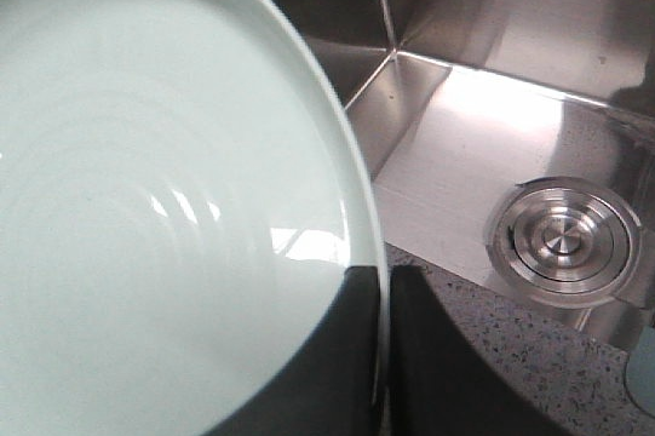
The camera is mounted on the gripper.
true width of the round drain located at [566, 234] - 117 millimetres
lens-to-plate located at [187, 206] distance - 159 millimetres
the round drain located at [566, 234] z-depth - 548 millimetres
